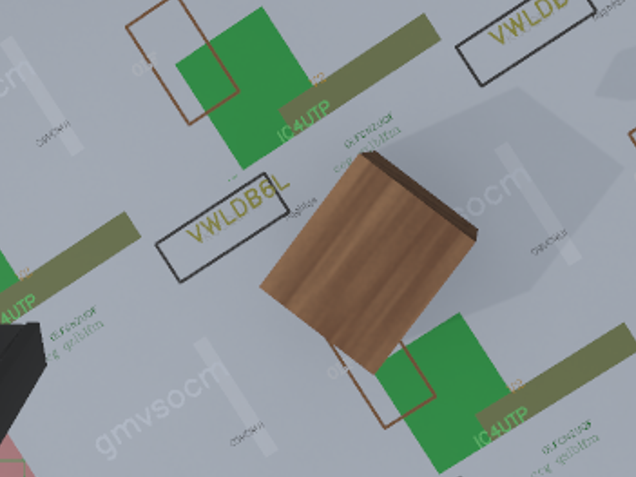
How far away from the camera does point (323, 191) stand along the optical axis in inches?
5.67

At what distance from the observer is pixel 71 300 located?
0.15 metres

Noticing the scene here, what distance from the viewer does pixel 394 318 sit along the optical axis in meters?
0.13

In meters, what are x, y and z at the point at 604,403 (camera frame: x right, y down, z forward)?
(0.043, 0.025, 0.139)

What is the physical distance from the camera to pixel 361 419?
0.15 m

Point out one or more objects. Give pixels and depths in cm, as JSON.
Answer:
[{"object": "book", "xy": [526, 73], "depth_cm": 13.6}, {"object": "block", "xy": [370, 260], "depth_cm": 12.7}]

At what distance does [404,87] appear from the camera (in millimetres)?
140

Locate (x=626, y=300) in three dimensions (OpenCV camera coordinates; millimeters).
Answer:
(46, 9, 137)

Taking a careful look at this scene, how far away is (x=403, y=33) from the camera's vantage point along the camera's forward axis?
0.456ft

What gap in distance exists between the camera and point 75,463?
15.6 cm

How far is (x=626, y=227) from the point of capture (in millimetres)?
136
